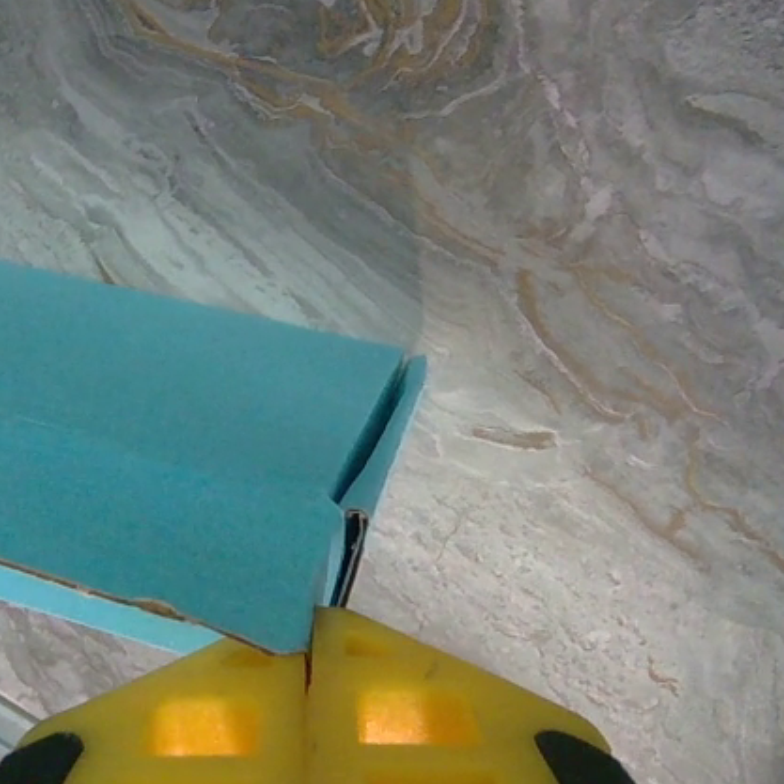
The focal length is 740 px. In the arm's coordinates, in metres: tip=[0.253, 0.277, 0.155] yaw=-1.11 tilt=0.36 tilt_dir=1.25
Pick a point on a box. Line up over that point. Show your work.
Box: at (140, 467)
Spot straight below the gripper: (422, 405)
Gap right in the picture: about -0.028 m
Gap up in the picture: about 0.020 m (measured parallel to the ground, though from here the point appears below the landing spot)
Picture right, in the arm's axes = (cos(yaw), sin(yaw)) = (cos(-1.11), sin(-1.11)) = (0.445, -0.896)
Picture up, in the arm's axes = (-sin(yaw), cos(yaw)) = (0.896, 0.445)
Move = gap right * picture right + gap up * picture up = -0.028 * (0.445, -0.896) + 0.020 * (0.896, 0.445) = (0.005, 0.034) m
New position = tip + move = (0.253, 0.277) + (0.005, 0.034) = (0.258, 0.311) m
Length of the move = sqrt(0.005^2 + 0.034^2) = 0.034 m
Lined up before moving (within 0.02 m)? 0.034 >= 0.02, so no
